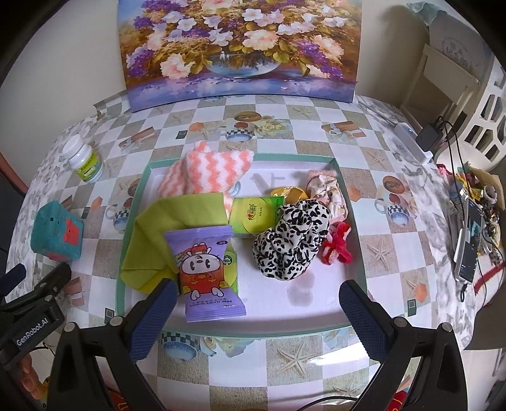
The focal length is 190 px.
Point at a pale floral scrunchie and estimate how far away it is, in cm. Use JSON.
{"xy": [329, 190], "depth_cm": 23.3}
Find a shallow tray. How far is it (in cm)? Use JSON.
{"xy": [349, 202], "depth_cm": 22.9}
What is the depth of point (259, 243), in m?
0.20
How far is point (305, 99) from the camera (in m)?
0.38
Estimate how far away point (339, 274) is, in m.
0.22
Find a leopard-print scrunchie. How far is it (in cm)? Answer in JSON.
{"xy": [293, 240], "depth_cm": 17.2}
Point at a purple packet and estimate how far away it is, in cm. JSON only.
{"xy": [207, 272], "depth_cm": 15.3}
